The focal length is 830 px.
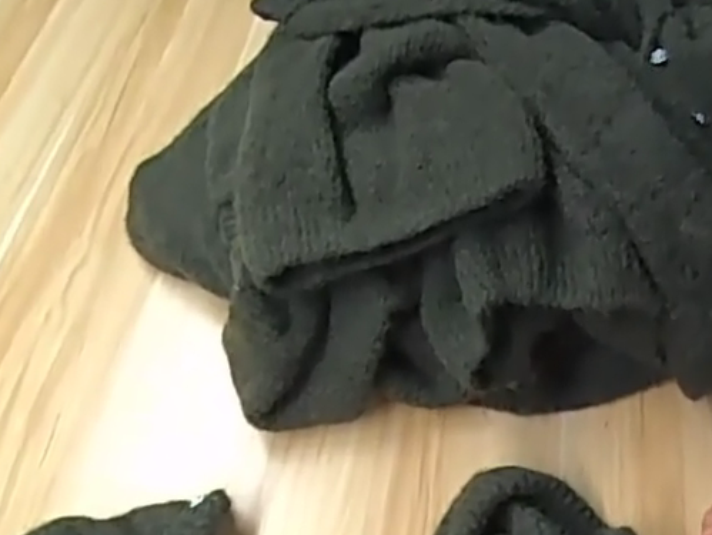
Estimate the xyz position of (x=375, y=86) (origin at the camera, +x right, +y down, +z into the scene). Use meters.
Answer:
(0.018, -0.134, 0.616)

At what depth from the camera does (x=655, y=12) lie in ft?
2.031

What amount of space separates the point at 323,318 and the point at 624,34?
0.324 metres

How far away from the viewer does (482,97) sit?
0.589 metres

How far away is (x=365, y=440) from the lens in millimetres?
633

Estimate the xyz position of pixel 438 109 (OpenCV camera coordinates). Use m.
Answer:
(0.063, -0.116, 0.601)

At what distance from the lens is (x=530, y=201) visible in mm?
542

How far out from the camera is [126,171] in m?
0.801

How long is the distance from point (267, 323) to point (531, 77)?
0.261 m

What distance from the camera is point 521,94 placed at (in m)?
0.585

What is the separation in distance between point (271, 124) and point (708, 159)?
32.3 centimetres

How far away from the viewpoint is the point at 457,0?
0.643 metres

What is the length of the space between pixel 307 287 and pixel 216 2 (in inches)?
19.44

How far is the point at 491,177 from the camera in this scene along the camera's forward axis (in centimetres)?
54.5

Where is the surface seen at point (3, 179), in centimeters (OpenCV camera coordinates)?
(-30.8, -8.1, 80.4)

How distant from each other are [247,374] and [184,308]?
149mm

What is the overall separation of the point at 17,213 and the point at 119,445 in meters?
0.238

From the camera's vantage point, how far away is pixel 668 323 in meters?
0.545
